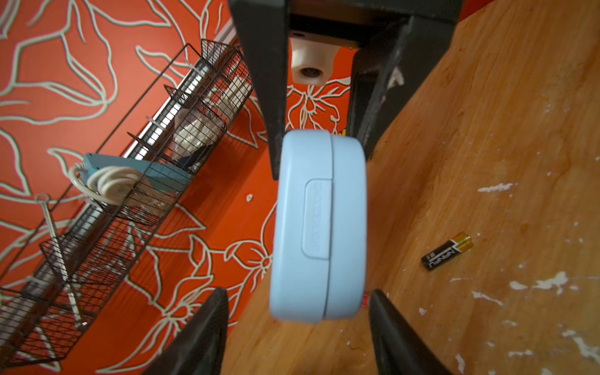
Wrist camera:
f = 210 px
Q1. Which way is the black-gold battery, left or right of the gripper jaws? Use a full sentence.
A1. Relative to the gripper, the black-gold battery is on the right.

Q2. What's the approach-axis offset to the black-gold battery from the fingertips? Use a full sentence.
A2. Projected onto the approach axis, the distance from the fingertips to the black-gold battery comes to 9.0 cm.

